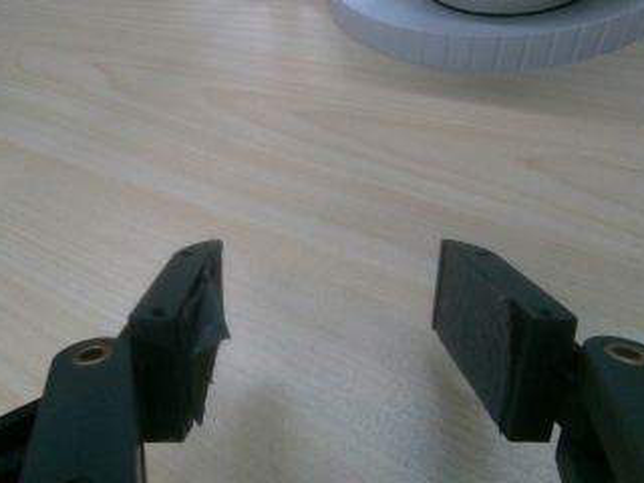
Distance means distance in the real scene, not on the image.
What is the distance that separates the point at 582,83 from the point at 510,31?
36mm

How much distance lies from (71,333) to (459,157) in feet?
0.487

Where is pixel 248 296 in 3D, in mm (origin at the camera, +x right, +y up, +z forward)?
(-24, -18, 139)

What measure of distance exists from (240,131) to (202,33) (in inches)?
3.82

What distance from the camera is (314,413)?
11.6 centimetres

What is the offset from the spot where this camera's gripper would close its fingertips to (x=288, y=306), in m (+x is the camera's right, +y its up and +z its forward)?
(-0.011, -0.014, 0.023)

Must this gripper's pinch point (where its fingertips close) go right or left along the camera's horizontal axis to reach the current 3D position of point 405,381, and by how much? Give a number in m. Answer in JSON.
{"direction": "right", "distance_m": 0.022}

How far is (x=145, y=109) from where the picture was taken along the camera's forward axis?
0.678ft

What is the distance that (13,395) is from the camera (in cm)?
12.5

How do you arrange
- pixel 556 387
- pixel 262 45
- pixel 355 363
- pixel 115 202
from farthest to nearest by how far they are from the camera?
pixel 262 45
pixel 115 202
pixel 355 363
pixel 556 387

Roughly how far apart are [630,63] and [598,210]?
0.273ft

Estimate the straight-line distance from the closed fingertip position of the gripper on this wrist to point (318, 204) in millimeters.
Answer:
50

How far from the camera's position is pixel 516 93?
0.183 meters

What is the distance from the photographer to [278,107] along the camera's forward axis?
19.6cm

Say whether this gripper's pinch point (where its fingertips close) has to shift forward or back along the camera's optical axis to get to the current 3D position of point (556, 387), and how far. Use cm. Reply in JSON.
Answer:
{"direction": "back", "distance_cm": 4.3}

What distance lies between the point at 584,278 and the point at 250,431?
0.104 m

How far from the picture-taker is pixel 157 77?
22.3 centimetres

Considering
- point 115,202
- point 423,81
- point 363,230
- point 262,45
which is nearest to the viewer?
point 363,230

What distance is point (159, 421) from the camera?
6.6 cm

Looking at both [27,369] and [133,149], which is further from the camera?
[133,149]

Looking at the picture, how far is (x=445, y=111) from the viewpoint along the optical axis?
0.595 feet

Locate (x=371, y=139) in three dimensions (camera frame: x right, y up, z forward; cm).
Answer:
(1.9, 4.1, 17.6)

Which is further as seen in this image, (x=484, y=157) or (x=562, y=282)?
(x=484, y=157)

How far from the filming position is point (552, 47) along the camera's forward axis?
0.186 meters

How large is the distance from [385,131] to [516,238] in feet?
0.219

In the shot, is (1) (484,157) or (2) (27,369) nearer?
(2) (27,369)

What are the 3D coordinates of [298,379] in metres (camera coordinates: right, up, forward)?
(-0.007, -0.038, 0.121)
